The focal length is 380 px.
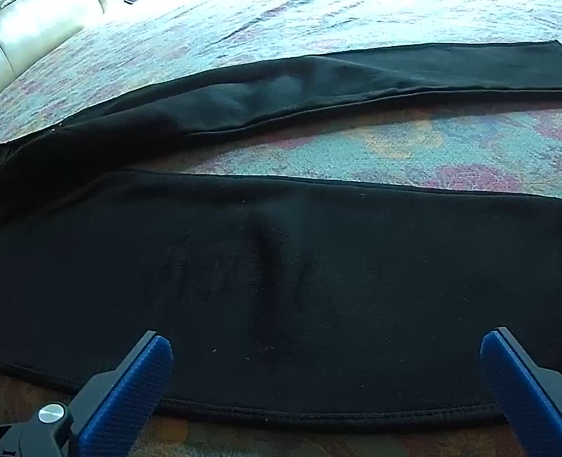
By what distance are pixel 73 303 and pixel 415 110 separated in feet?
1.07

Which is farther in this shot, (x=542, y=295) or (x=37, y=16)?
(x=37, y=16)

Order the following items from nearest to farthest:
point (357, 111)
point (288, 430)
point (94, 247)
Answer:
point (288, 430), point (94, 247), point (357, 111)

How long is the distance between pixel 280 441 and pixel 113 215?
0.762 ft

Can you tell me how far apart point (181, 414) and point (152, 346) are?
0.10m

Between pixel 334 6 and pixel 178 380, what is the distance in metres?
0.67

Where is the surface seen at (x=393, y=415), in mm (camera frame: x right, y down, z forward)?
(49, 85, 150)

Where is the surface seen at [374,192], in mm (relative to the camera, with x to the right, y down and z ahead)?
(63, -24, 248)

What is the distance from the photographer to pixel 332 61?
391mm

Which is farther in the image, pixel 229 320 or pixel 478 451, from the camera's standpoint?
pixel 229 320

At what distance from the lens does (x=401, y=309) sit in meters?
0.19

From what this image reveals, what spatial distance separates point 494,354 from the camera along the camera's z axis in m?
0.09

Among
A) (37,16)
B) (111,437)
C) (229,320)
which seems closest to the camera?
(111,437)

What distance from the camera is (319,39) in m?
0.49

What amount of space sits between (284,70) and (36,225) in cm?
32.2

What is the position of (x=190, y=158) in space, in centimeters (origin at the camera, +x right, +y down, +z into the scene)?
(-8.5, -6.4, 34.2)

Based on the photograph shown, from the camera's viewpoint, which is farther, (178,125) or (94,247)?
(178,125)

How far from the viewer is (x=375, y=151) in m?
0.29

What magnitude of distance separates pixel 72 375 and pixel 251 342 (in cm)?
12.6

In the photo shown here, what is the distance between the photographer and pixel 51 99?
65.9cm

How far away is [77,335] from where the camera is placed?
22.6 cm

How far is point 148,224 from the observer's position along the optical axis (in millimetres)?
284

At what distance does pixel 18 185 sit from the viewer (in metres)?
0.37
